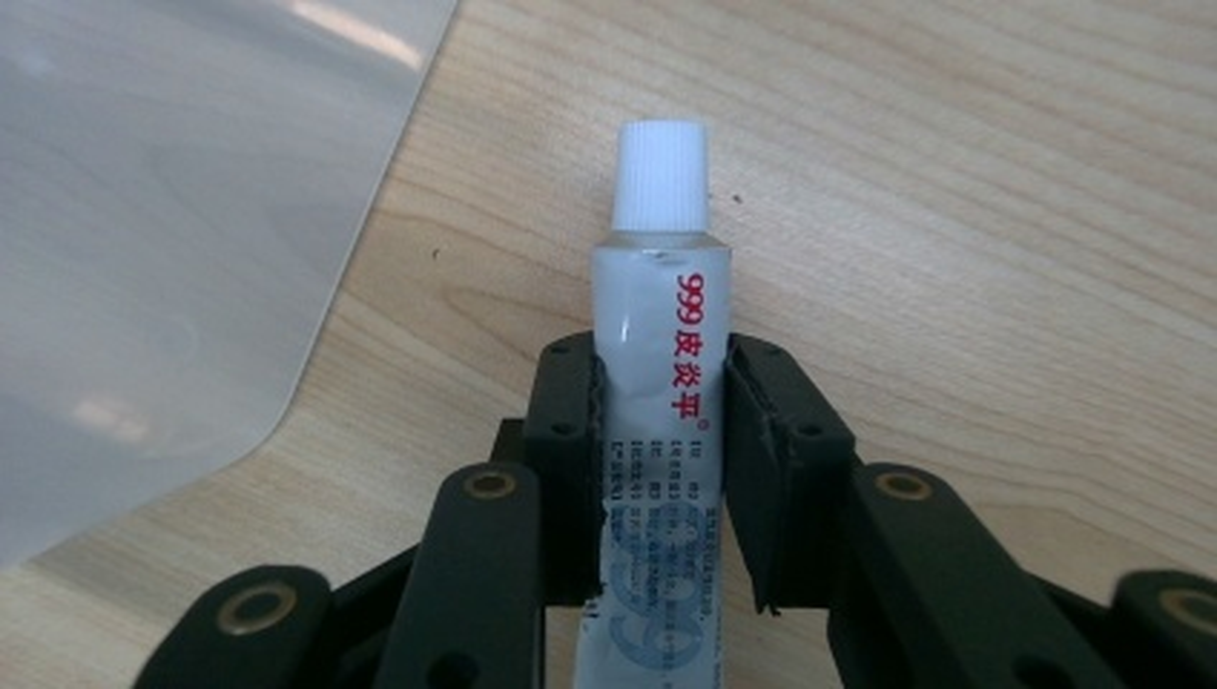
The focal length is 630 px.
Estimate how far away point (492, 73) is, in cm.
12.5
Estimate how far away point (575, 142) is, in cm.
12.5
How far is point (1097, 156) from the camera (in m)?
0.120
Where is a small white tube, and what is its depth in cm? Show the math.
Pixel: (661, 265)
Edges: (608, 404), (722, 406)
Size in the image = sqrt((722 - 608)^2 + (406 - 404)^2) = 114 px
True size: about 1.7 cm
Distance = focal length * true size / size in the image = 630 * 1.7 / 114 = 9.4 cm
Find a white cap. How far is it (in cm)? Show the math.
Pixel: (661, 144)
Edges: (660, 122), (660, 231)
Size in the image = 231 - 122 = 109 px
True size: about 1.6 cm
Distance = focal length * true size / size in the image = 630 * 1.6 / 109 = 9.2 cm
